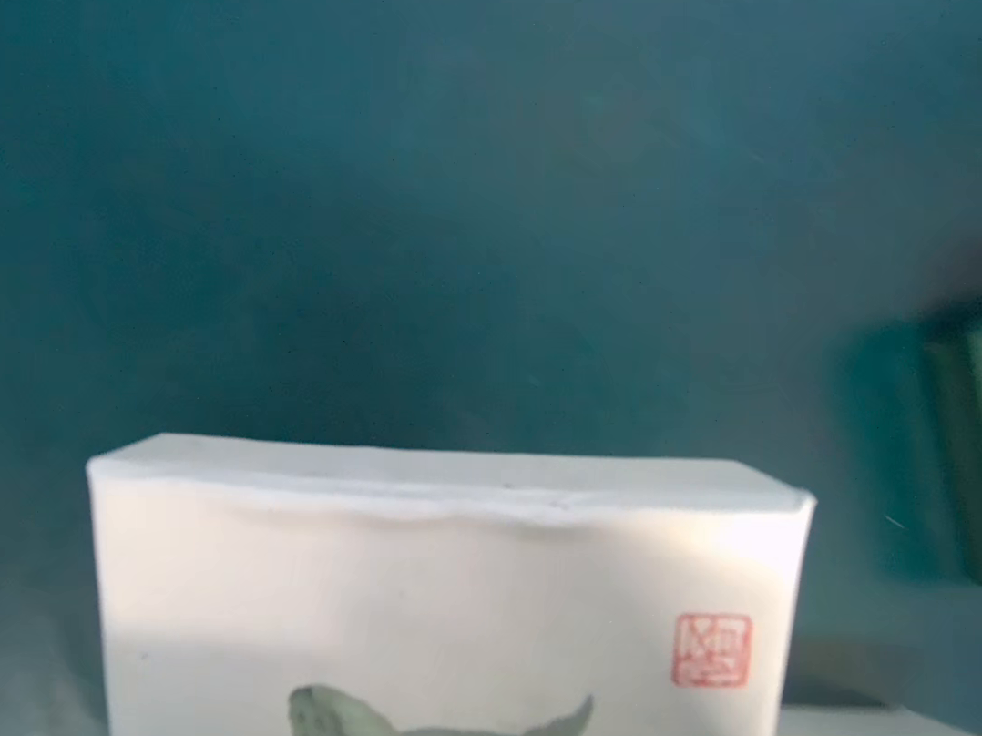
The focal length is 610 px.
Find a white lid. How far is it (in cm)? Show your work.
Location: (444, 660)
Opposite edges: (107, 692), (781, 692)
Apparent span = 781 - 107 = 674 px
Actual span ≈ 7.7 cm
Depth = focal length × actual span / apparent span = 610 × 7.7 / 674 = 7.0 cm
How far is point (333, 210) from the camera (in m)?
0.153
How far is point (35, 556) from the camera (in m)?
0.136
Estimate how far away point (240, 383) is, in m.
0.147
